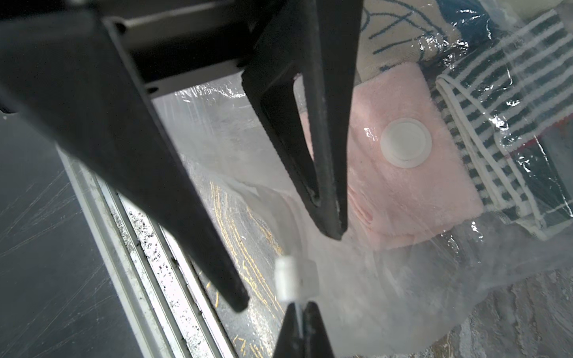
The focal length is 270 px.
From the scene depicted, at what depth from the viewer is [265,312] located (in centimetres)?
31.2

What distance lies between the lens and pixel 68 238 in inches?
13.98

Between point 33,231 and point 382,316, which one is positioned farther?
point 33,231

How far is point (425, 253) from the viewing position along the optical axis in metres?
0.299

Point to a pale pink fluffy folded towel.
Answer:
[410, 199]

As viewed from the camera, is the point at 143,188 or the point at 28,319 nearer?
the point at 143,188

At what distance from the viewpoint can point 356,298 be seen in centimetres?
30.1

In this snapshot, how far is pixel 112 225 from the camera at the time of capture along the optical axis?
1.152 feet

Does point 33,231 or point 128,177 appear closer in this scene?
point 128,177

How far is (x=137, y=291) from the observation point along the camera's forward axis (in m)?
0.332

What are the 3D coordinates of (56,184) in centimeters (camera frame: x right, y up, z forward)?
(-29.8, -0.6, 37.1)

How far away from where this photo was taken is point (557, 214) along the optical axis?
0.941 feet

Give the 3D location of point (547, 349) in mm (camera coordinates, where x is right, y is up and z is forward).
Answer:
(279, -170, 269)

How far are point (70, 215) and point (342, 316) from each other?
13.98 inches

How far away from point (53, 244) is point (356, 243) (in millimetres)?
374

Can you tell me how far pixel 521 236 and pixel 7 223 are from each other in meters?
0.630

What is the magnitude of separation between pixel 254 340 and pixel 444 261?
0.758 feet

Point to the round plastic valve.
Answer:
(406, 143)

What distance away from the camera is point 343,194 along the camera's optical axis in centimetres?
9.6
